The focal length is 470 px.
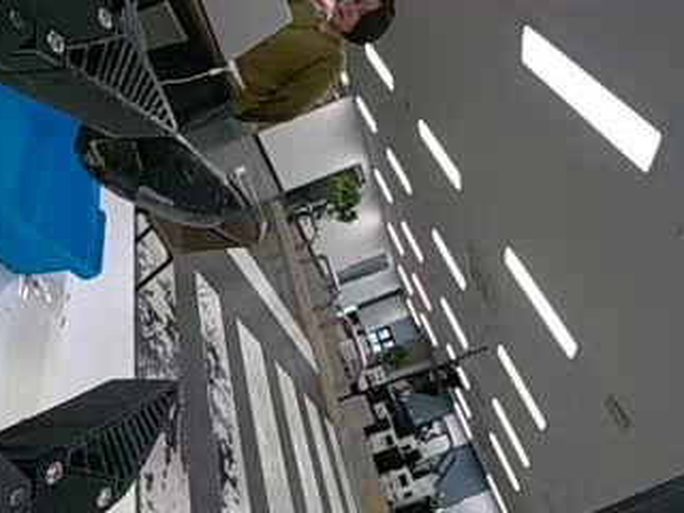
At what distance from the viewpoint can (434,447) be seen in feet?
32.88

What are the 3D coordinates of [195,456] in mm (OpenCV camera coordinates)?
(-741, 1013, 2346)

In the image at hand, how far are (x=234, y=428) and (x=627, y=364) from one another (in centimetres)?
288.5

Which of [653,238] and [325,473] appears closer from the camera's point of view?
[653,238]

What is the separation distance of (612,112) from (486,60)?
164.5cm

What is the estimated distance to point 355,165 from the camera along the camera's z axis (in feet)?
29.00

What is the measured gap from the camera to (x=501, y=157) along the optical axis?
4.27 m

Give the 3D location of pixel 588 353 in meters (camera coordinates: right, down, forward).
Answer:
(2.145, 0.845, 4.011)

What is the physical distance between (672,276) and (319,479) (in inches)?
137.65

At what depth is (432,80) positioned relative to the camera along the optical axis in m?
5.25

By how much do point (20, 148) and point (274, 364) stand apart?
4.24 m

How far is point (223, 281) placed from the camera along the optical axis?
4.04 metres

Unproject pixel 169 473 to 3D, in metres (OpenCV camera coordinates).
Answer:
(-0.764, 0.965, 2.057)

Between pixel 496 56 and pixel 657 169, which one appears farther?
pixel 496 56

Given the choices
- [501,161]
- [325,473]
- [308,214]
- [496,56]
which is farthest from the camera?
[308,214]

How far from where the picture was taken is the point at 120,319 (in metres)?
0.66

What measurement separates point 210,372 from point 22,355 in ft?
8.54

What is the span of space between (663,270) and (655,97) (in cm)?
100.0

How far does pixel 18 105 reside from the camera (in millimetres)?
611

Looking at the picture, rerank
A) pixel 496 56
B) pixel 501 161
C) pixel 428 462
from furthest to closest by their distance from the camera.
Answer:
1. pixel 428 462
2. pixel 501 161
3. pixel 496 56

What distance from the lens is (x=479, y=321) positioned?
6.98m

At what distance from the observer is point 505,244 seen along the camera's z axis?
501.4 cm

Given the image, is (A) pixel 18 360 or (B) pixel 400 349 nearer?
(A) pixel 18 360
